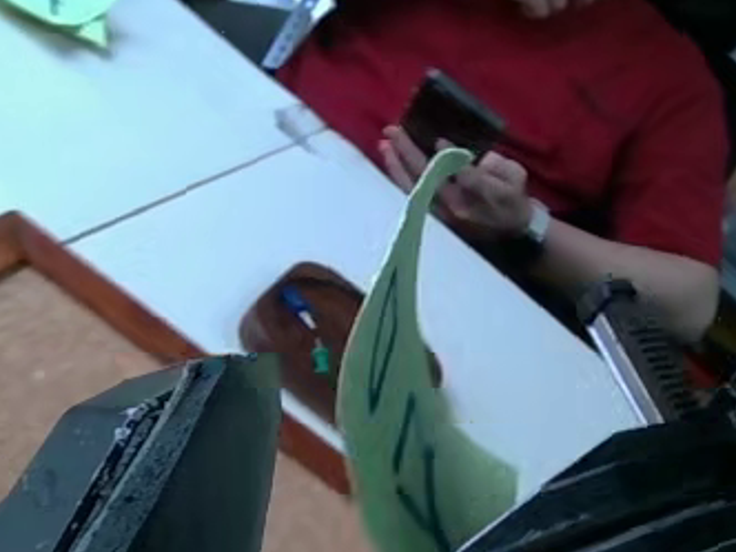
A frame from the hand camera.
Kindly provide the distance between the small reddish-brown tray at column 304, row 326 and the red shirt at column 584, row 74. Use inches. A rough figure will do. 22 in.
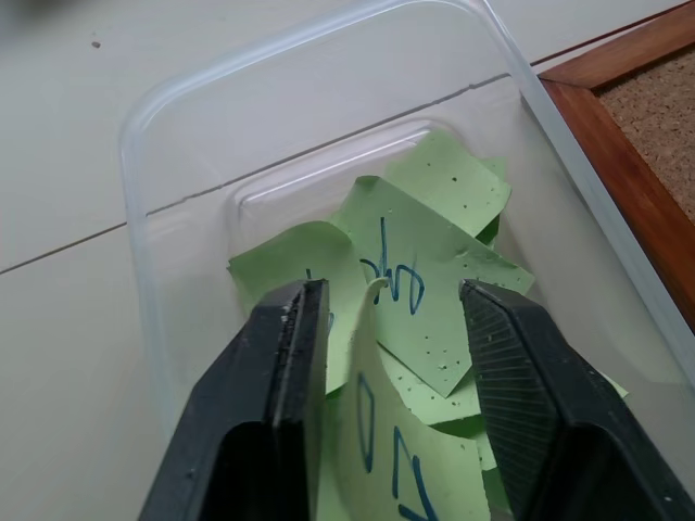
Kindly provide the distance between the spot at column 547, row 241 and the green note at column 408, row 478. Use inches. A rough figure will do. 4 in.
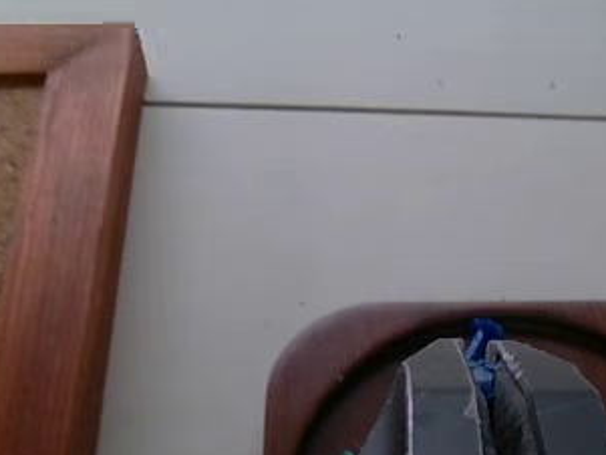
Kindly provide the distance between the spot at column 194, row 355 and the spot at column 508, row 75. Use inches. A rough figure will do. 5 in.
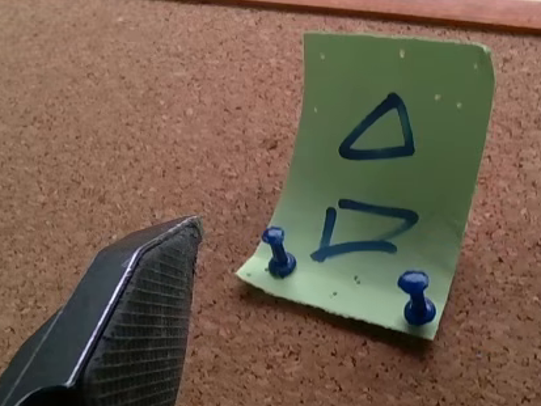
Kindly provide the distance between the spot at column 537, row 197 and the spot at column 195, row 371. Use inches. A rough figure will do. 4 in.
